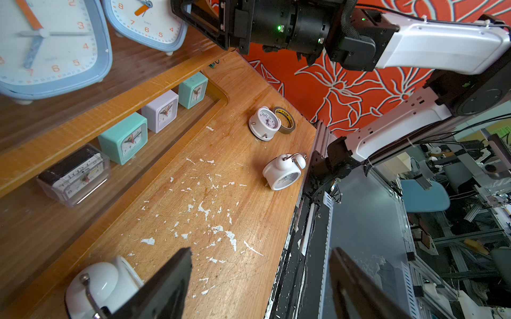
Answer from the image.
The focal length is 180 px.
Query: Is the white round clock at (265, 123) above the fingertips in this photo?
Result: Yes.
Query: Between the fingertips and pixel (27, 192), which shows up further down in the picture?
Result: The fingertips are further down in the picture.
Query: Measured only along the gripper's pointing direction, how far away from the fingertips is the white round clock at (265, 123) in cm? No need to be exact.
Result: Around 43 cm to go.
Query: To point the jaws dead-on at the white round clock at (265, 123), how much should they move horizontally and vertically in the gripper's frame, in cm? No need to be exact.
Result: The in-plane displacement from the gripper axis to the white round clock at (265, 123) amounts to 2 cm right and 7 cm down.
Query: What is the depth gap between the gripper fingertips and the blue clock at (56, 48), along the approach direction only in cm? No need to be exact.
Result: The blue clock at (56, 48): 11 cm.
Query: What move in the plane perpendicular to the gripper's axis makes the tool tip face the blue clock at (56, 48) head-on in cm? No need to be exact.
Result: Move 17 cm left and 9 cm up to align with the blue clock at (56, 48).
